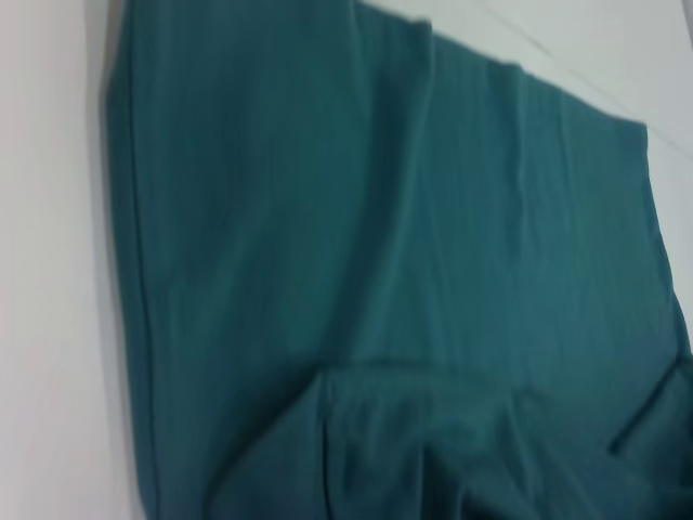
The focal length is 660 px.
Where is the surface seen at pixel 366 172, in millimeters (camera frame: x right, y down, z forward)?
(13, -44, 319)

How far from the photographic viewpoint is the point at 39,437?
0.190 meters

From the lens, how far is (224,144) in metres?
0.254

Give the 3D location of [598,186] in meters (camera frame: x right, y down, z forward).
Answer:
(0.205, -0.061, 0.526)

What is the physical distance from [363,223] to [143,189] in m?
0.111

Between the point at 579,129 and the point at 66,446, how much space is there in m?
0.457

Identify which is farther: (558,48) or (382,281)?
(558,48)

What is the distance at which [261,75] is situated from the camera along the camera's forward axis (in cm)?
27.5

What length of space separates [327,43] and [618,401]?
1.031 feet

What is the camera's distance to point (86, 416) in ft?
0.658

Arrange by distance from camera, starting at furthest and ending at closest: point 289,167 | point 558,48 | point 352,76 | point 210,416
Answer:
point 558,48 > point 352,76 > point 289,167 > point 210,416

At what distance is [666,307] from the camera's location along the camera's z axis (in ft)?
1.863

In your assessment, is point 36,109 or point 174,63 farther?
point 174,63

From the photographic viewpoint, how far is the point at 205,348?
0.225m

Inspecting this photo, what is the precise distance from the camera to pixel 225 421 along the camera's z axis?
0.226 m

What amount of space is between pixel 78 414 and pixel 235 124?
4.84 inches

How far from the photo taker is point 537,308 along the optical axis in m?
0.411

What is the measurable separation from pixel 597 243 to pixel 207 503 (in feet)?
1.243

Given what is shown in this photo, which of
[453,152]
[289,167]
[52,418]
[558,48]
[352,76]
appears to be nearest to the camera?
[52,418]

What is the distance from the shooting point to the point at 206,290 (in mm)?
231

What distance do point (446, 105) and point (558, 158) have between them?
135 millimetres

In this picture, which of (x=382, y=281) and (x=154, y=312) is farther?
(x=382, y=281)

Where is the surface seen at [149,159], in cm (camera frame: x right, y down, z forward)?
(-6.5, -3.6, 22.9)
